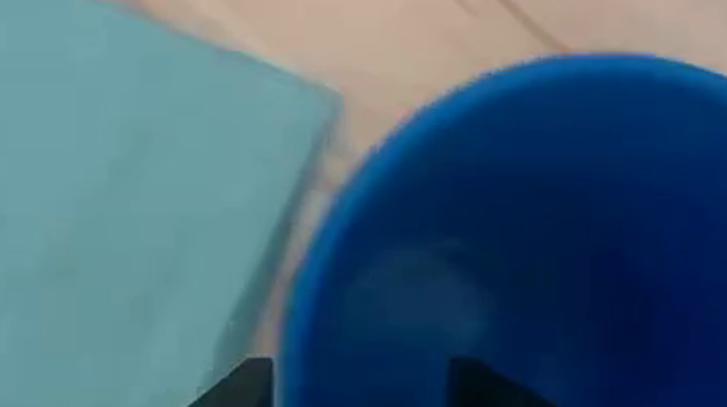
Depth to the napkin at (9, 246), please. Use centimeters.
around 16.1cm
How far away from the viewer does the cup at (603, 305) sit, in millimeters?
around 160mm
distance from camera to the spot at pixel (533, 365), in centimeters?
around 16.7cm
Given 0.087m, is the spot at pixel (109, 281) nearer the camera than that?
no
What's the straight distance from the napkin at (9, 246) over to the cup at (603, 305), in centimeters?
around 14.7cm
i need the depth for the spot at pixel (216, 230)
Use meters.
around 0.171m
